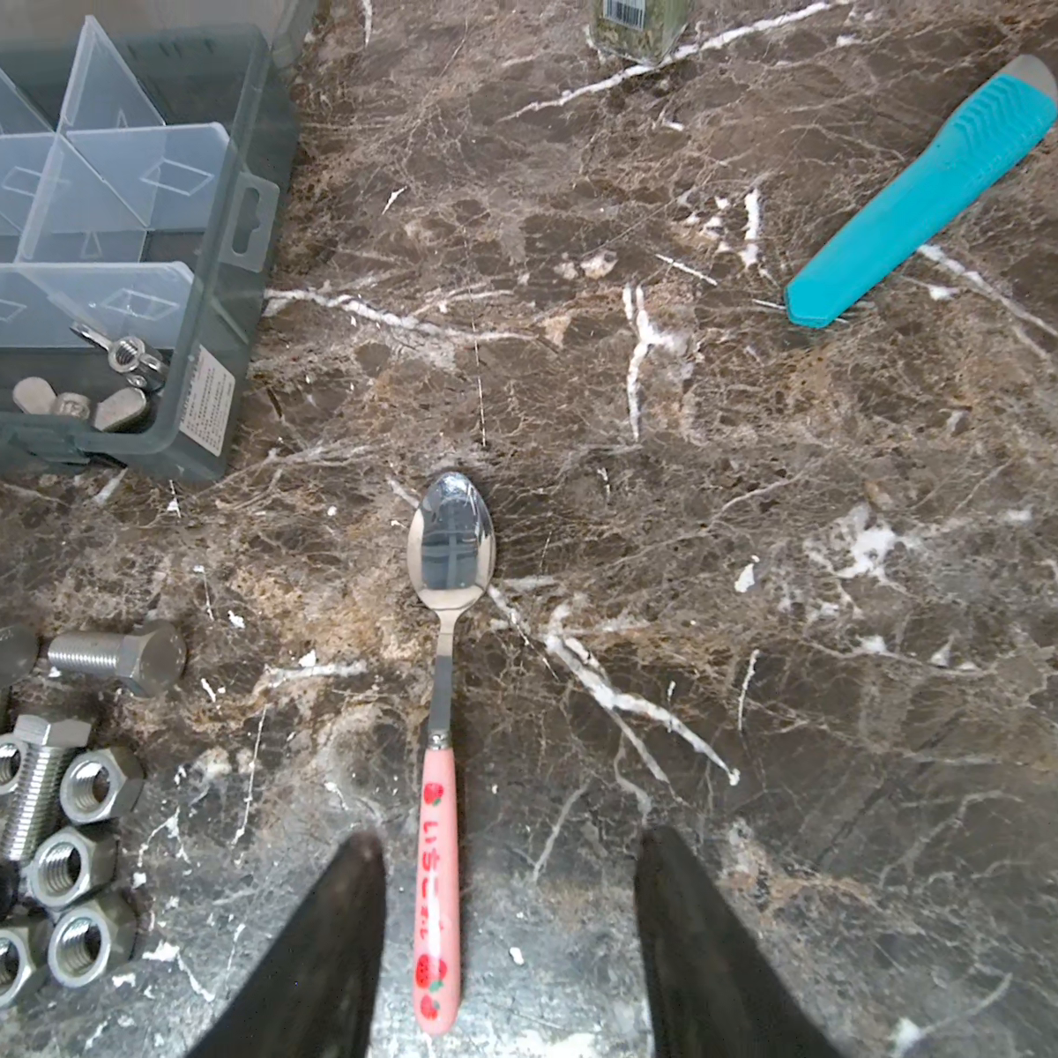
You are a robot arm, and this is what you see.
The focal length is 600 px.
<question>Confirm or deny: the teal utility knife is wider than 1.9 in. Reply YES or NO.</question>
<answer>NO</answer>
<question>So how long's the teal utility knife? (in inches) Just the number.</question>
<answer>6.1</answer>
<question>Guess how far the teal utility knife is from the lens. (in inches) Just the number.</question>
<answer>10.0</answer>
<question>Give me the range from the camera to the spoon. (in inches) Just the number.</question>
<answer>8.8</answer>
